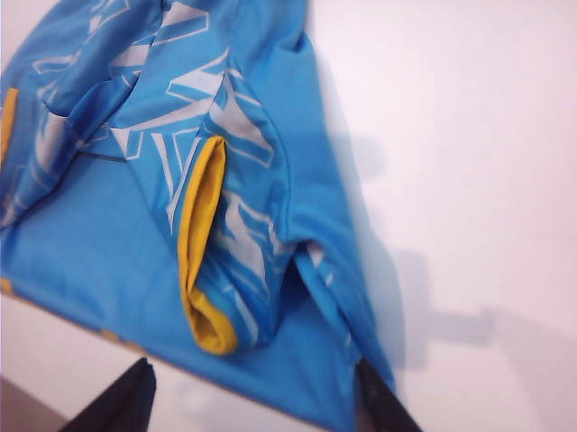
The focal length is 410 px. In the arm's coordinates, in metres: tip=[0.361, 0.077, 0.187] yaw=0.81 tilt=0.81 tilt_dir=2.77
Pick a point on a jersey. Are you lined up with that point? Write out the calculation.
Jersey: pixel (118, 234)
Where the gripper would land if it went straight down: (381, 325)
Offset right in the picture ≈ -0.202 m
Offset up in the picture ≈ 0.059 m
Picture right, in the arm's axes = (cos(yaw), sin(yaw)) = (cos(0.81), sin(0.81)) = (0.689, 0.724)
Picture up, in the arm's axes = (-sin(yaw), cos(yaw)) = (-0.724, 0.689)
Move = offset right × picture right + offset up × picture up = -0.202 × (0.689, 0.724) + 0.059 × (-0.724, 0.689) = (-0.182, -0.106) m
Target = tip + move = (0.361, 0.077) + (-0.182, -0.106) = (0.179, -0.029) m
Distance to move = √((-0.182)² + (-0.106)²) = 0.211 m
Lined up (within 0.02 m)? 0.211 ≥ 0.02, so no
